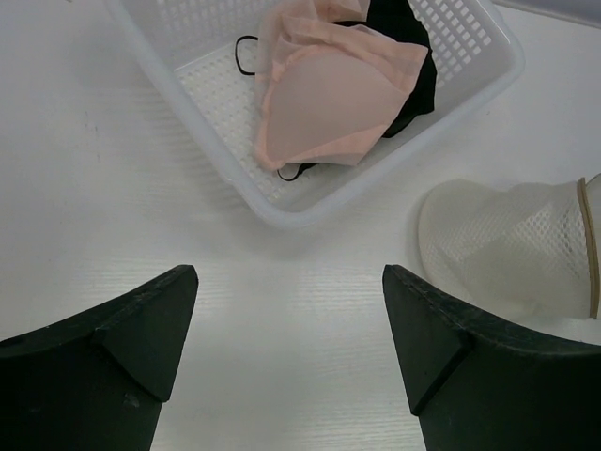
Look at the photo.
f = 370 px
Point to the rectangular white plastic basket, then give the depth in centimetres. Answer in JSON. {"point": [484, 80], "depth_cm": 39.6}
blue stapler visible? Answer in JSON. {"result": false}
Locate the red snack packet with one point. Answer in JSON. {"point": null}
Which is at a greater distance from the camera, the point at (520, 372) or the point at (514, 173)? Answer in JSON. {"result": "point at (514, 173)"}
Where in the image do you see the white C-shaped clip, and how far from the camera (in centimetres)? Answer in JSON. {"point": null, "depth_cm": null}
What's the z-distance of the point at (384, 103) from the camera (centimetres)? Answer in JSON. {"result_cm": 35.6}
